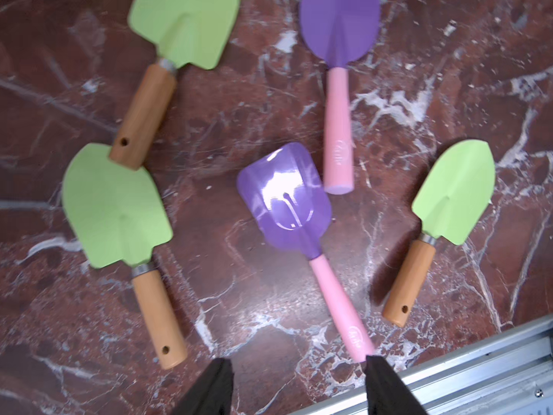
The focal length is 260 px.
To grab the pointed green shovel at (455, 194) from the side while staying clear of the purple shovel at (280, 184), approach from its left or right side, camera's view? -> Right
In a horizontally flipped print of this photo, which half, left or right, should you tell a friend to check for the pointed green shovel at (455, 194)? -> Left
